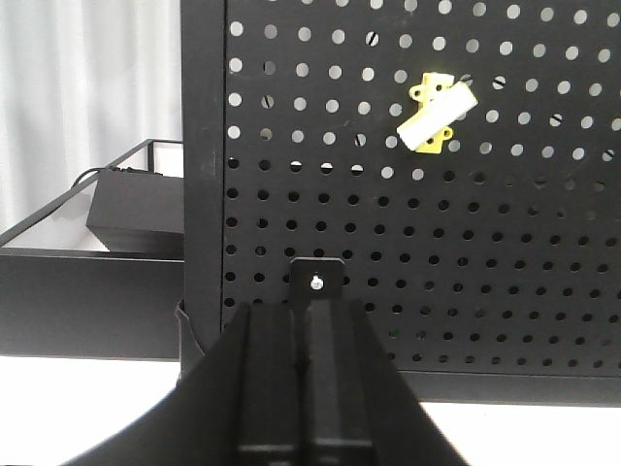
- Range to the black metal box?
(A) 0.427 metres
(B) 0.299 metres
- (B)
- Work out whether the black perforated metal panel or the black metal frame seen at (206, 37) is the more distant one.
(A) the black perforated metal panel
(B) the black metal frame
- (A)
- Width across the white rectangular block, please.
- 0.013 metres
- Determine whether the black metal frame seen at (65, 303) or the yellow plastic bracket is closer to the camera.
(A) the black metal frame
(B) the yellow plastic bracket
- (B)
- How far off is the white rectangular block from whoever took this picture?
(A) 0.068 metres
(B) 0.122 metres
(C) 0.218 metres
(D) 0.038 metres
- (C)
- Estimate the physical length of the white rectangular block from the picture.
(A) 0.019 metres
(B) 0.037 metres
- (B)
